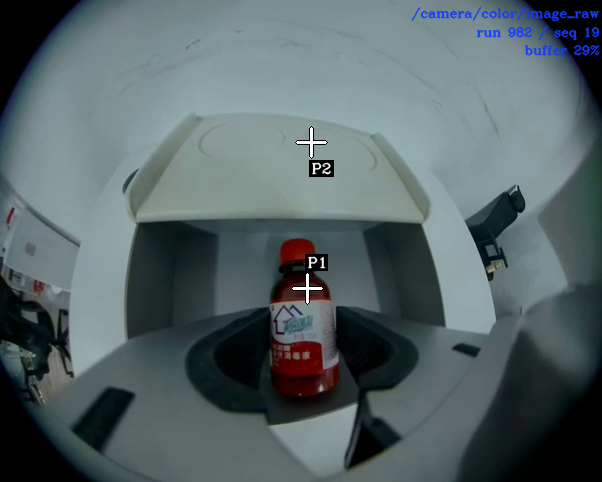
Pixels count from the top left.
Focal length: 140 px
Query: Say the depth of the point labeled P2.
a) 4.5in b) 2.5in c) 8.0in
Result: a) 4.5in
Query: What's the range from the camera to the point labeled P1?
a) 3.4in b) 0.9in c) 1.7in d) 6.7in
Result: a) 3.4in
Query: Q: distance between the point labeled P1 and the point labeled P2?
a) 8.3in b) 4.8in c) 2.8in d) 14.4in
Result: b) 4.8in
